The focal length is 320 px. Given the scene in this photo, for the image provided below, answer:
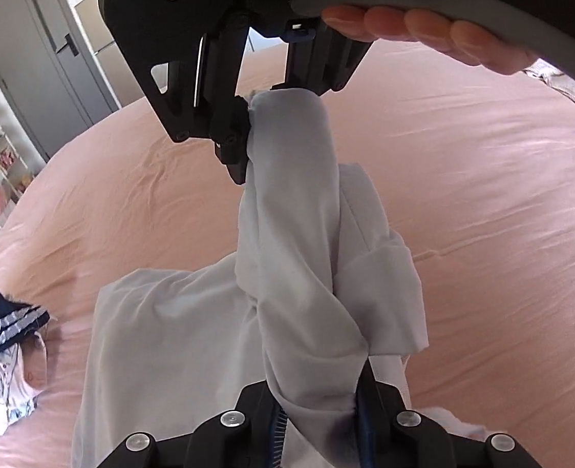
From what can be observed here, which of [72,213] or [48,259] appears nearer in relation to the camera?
[48,259]

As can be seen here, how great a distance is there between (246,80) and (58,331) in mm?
675

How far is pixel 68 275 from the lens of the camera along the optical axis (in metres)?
0.384

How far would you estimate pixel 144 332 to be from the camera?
0.803 feet

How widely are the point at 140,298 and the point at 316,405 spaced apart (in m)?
0.234

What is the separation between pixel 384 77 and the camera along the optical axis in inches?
21.30

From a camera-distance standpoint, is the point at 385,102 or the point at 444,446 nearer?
the point at 444,446

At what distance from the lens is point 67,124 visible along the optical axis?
2129 mm

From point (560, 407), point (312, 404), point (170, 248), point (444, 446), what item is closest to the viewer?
point (444, 446)

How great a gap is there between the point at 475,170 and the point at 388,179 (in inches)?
3.98

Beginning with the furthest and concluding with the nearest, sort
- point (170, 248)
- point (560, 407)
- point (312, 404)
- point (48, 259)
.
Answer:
1. point (48, 259)
2. point (170, 248)
3. point (560, 407)
4. point (312, 404)

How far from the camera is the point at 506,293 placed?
19.5 cm

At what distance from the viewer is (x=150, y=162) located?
53.9 centimetres

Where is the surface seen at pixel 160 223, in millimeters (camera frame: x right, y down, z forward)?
(-166, -17, 387)

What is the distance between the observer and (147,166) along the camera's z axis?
0.531 metres

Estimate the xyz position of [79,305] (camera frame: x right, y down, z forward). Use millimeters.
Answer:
(-267, 79, 329)

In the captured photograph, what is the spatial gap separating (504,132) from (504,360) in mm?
324

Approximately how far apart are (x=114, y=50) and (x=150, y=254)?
1944mm

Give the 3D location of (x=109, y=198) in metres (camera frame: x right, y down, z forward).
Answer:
(-0.319, -0.072, 0.500)

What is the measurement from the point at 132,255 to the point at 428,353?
0.343m

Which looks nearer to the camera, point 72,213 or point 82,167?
point 72,213

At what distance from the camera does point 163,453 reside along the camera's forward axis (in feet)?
0.211

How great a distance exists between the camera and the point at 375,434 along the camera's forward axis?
6.8cm
